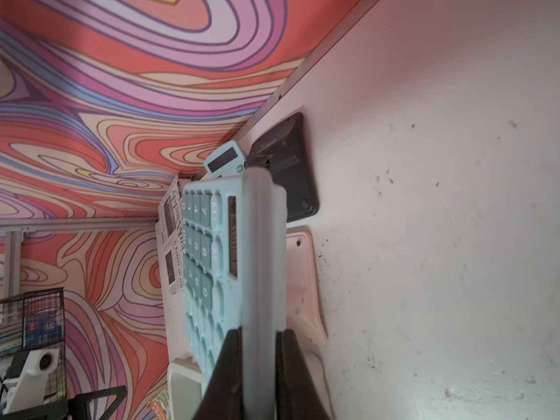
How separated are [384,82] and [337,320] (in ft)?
0.913

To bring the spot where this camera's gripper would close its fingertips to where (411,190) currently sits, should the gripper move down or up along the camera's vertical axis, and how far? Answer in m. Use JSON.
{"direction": "up", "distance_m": 0.070}

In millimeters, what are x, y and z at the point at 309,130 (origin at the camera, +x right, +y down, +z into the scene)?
(42, -109, 349)

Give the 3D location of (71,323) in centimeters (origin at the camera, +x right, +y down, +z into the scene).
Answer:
(-61.3, 31.2, 65.1)

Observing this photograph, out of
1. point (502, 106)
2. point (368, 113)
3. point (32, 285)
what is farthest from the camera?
point (32, 285)

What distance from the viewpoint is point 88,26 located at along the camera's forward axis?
0.262 m

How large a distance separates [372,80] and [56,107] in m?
0.465

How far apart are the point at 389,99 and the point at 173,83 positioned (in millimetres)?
313

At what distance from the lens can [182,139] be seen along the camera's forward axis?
491mm

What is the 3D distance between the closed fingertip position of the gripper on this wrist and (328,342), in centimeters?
26.9

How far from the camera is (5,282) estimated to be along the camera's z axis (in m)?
0.571

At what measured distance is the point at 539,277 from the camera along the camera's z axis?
7.61 inches

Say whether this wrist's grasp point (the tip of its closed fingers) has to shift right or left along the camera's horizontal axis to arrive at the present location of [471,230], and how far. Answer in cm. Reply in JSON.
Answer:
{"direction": "right", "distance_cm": 17.6}

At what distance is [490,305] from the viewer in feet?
0.697

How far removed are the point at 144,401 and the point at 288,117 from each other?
2.926 feet

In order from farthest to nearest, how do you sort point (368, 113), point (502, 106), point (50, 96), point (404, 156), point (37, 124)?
1. point (37, 124)
2. point (50, 96)
3. point (368, 113)
4. point (404, 156)
5. point (502, 106)

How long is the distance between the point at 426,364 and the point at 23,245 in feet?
3.164

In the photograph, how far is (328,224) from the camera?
0.327 meters

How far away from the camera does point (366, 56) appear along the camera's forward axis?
0.291 metres

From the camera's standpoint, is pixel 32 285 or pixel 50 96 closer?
pixel 50 96

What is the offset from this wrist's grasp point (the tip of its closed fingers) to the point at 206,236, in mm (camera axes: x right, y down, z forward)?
(-36, -37, 35)

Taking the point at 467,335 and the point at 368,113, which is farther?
the point at 368,113

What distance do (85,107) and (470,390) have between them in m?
0.589

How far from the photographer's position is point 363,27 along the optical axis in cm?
29.6

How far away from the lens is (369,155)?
0.286m

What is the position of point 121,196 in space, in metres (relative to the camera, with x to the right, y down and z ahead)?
(-0.466, -0.038, 0.661)
